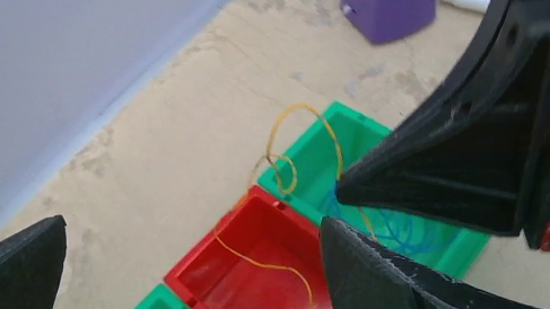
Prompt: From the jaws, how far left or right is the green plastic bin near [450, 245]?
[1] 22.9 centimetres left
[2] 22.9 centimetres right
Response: 2

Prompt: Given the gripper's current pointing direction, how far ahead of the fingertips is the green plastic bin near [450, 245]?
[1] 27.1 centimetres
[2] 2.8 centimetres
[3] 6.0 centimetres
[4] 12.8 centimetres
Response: 4

